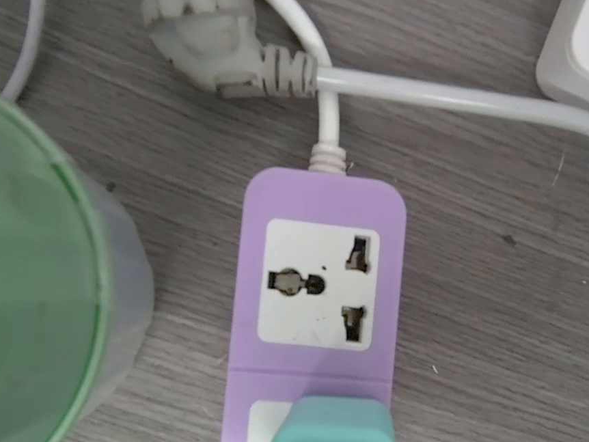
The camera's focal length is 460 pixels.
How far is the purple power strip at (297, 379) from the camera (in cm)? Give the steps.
Real span ≈ 4.6 cm
Edge pixels: (227, 373), (392, 388)
Apparent span = sqrt((392 - 227)^2 + (388 - 373)^2) = 166 px
Distance from the camera = focal length * real span / apparent span = 460 * 4.6 / 166 = 12.7 cm
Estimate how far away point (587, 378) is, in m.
0.174
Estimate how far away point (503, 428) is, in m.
0.170
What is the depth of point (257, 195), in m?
0.129
